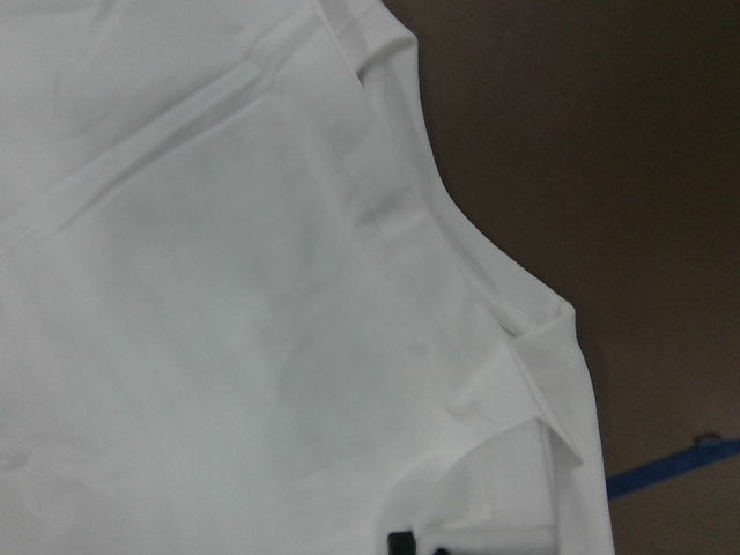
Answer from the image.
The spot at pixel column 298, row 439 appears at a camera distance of 28.6 centimeters.
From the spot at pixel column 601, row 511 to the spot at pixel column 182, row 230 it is 25.6 centimeters.
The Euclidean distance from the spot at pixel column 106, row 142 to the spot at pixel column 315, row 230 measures 13.0 centimeters.
